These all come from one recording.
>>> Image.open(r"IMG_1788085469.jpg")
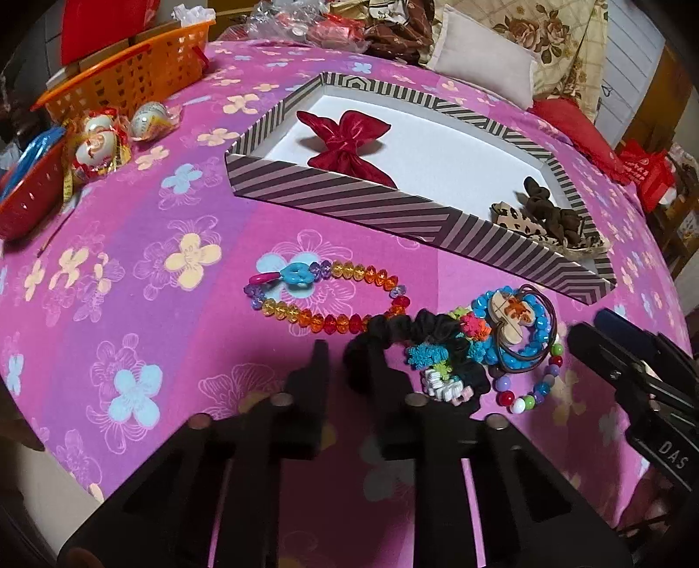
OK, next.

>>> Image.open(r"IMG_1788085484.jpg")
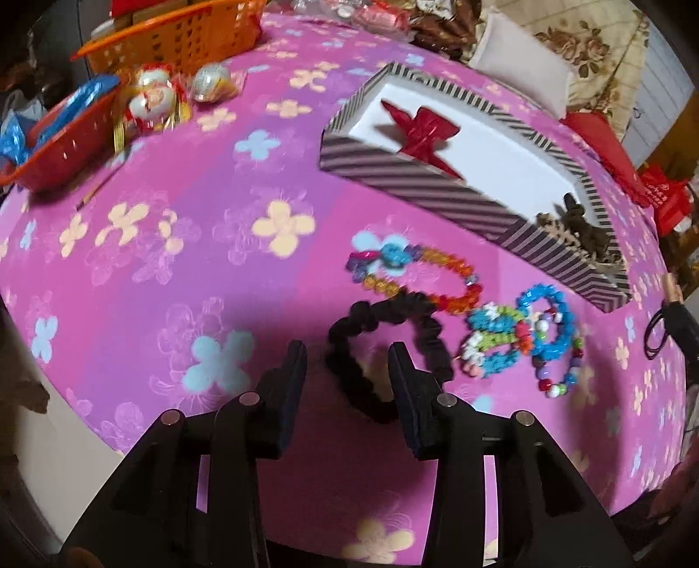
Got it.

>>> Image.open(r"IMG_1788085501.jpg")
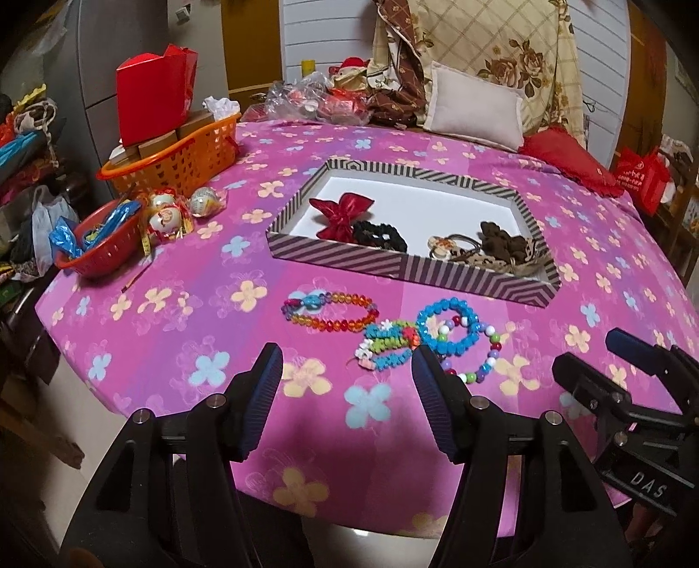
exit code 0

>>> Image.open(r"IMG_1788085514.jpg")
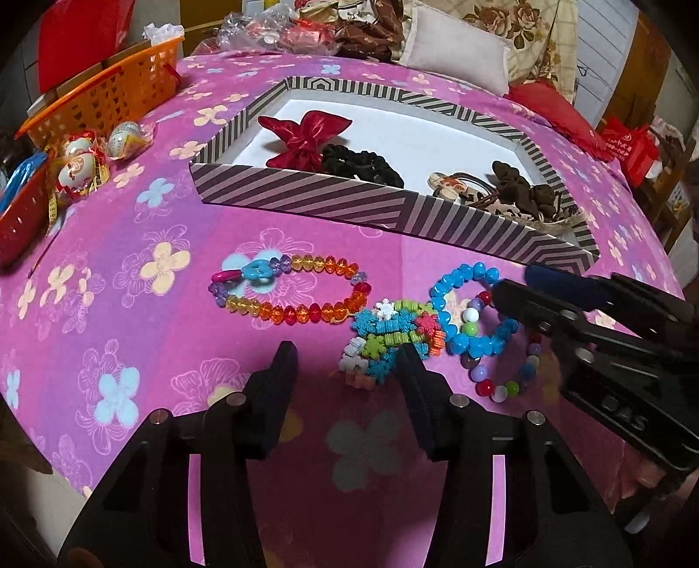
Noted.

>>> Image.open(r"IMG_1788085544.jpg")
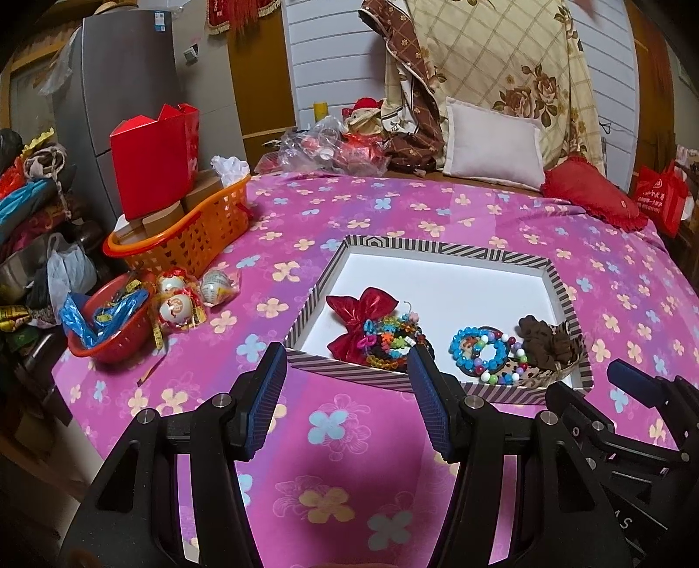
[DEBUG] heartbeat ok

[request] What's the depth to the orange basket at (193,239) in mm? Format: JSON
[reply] {"estimate_mm": 402}
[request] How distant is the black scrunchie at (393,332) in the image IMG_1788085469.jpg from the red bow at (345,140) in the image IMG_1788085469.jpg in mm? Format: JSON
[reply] {"estimate_mm": 157}
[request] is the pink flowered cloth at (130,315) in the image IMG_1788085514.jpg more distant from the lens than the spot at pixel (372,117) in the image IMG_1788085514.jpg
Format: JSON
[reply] {"estimate": false}
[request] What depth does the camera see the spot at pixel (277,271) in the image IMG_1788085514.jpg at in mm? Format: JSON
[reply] {"estimate_mm": 149}
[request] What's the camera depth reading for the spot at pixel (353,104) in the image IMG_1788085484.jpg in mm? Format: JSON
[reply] {"estimate_mm": 190}
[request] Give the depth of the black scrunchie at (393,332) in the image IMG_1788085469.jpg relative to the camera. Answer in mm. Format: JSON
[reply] {"estimate_mm": 131}
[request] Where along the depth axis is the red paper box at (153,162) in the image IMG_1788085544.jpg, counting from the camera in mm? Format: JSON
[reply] {"estimate_mm": 316}
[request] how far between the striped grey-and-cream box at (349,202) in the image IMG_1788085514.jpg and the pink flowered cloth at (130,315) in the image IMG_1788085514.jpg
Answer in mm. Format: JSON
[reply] {"estimate_mm": 156}
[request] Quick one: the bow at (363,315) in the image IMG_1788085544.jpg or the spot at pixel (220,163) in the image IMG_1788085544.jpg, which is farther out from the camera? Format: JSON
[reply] {"estimate": "spot at pixel (220,163) in the image IMG_1788085544.jpg"}
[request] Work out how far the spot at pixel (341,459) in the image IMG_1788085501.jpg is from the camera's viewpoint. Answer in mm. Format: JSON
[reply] {"estimate_mm": 161}
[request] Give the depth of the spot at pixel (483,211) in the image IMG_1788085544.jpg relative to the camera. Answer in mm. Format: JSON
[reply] {"estimate_mm": 533}
